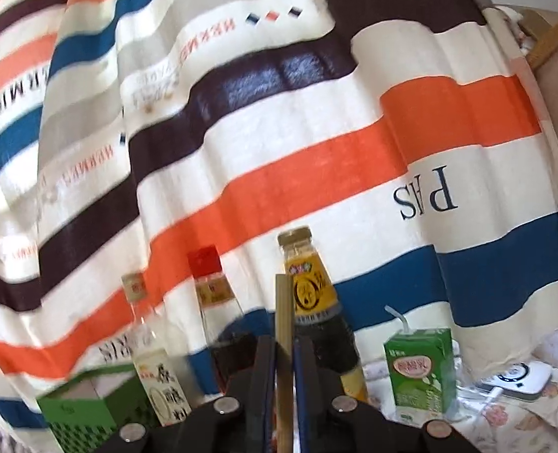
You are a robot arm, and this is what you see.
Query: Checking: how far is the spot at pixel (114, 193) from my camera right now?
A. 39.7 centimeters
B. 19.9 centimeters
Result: A
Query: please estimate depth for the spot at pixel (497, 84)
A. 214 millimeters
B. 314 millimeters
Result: A
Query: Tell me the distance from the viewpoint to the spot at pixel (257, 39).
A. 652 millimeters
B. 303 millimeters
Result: B
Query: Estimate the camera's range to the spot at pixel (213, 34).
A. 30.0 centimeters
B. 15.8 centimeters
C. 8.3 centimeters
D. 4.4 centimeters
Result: A
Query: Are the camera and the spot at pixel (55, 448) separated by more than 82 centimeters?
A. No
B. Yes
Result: A
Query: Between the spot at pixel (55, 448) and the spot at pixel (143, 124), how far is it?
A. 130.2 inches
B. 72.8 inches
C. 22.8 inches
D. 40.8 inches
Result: C
